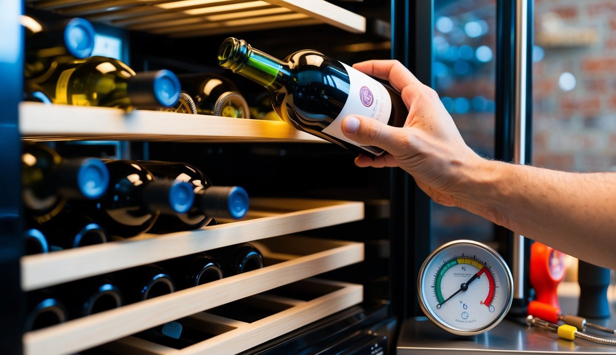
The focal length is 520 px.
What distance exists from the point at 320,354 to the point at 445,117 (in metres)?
0.42

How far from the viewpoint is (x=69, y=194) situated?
49 cm

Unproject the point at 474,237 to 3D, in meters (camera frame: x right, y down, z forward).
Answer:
(1.08, 0.39, 3.38)

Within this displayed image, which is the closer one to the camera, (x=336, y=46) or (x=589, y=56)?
(x=336, y=46)

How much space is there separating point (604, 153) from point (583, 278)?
2.64 m

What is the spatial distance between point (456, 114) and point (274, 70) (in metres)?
3.04

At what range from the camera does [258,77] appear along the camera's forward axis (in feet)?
2.45

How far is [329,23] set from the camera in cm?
85

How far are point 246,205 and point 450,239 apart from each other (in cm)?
270

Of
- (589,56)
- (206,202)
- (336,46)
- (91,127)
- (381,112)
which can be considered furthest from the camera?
(589,56)

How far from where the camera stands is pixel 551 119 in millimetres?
3365

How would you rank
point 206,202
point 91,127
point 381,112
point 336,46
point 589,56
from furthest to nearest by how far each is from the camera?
point 589,56 → point 336,46 → point 381,112 → point 206,202 → point 91,127

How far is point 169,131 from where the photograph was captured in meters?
0.58

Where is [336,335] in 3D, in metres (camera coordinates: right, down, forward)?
(0.05, 0.25, 0.83)

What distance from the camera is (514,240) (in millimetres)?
1034

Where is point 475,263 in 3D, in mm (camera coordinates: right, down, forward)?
(292, 149, 902)

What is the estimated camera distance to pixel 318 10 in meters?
0.79

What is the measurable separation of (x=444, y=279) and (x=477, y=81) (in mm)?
2849

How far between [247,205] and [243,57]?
0.22m

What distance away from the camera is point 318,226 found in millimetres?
818

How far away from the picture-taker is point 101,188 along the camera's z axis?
0.50 m

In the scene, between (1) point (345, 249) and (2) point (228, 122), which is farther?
(1) point (345, 249)
